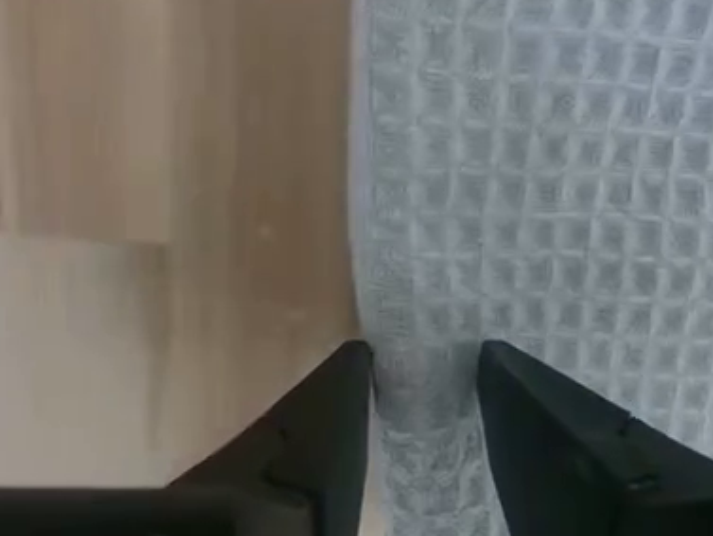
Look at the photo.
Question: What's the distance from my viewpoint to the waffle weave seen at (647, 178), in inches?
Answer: 4.1 in

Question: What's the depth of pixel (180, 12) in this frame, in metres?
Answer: 0.101 m

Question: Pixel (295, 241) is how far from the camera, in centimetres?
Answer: 11.3 cm

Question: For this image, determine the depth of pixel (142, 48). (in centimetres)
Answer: 10.2 cm

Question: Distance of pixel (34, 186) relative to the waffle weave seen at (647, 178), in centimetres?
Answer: 10.7 cm

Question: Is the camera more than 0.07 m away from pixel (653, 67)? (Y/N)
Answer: Y

